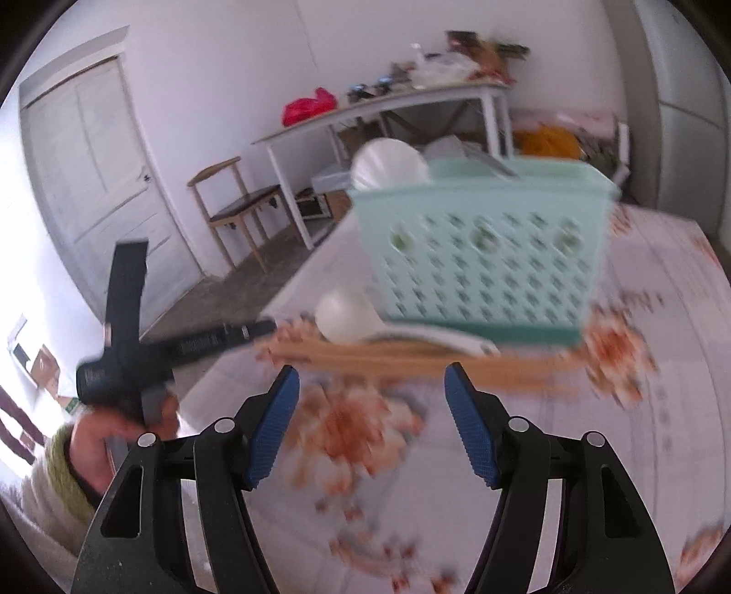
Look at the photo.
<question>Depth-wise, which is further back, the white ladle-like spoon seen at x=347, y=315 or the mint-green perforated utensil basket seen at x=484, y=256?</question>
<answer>the white ladle-like spoon</answer>
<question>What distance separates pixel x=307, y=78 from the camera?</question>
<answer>73.7 in</answer>
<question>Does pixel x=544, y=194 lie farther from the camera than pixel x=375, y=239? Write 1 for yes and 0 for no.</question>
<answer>0</answer>
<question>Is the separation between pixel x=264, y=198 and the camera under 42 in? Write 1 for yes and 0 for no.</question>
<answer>0</answer>
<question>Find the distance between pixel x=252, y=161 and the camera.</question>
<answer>69.0 in</answer>
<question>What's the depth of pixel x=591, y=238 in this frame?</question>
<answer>5.6 in</answer>
